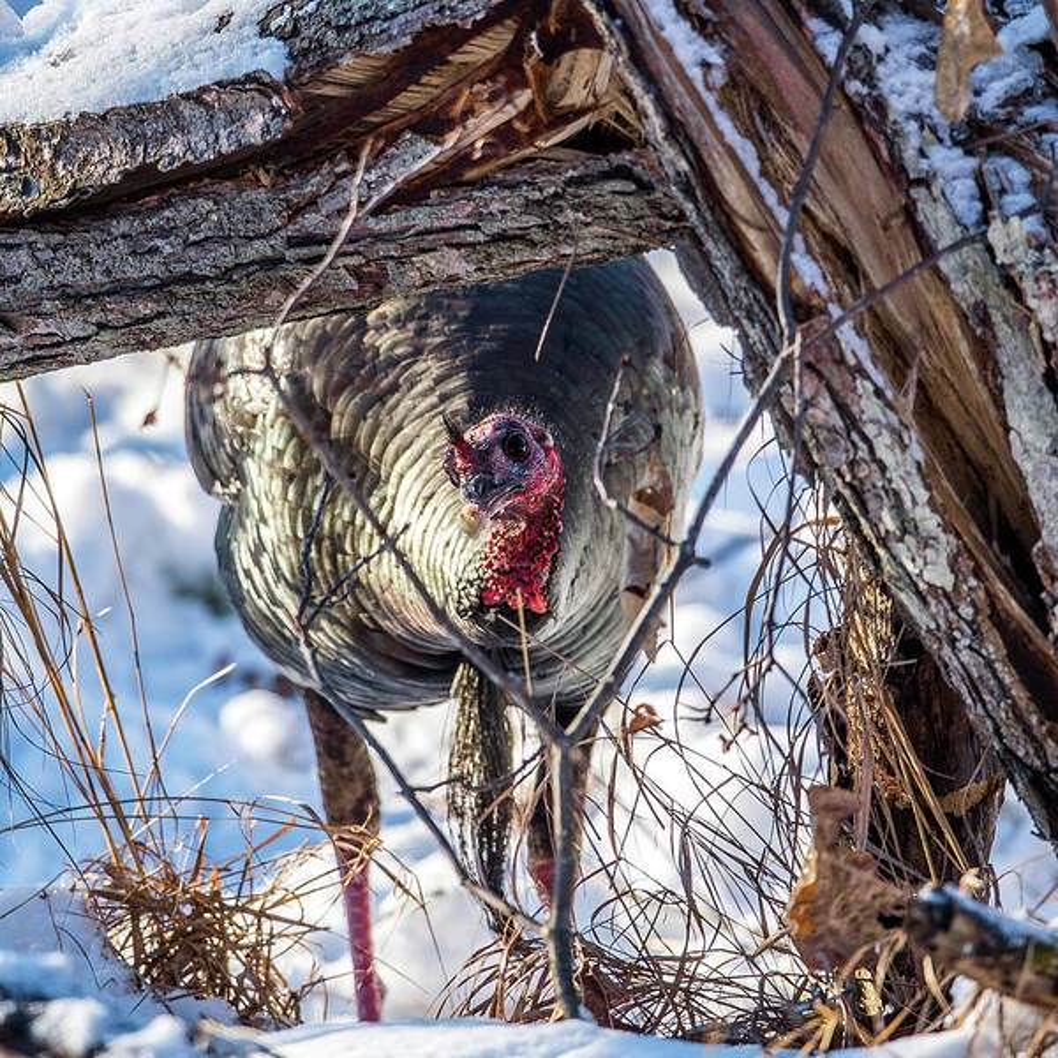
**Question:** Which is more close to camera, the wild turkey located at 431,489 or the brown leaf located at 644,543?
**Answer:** the brown leaf

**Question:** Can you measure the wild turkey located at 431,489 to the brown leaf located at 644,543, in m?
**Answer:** about 0.348 metres

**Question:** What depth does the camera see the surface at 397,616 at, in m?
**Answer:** about 1.433 metres

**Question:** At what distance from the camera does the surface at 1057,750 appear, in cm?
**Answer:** about 89.9 centimetres

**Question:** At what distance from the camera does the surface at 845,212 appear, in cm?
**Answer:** about 88.2 centimetres

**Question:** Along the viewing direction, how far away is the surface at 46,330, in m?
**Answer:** about 1.034 metres

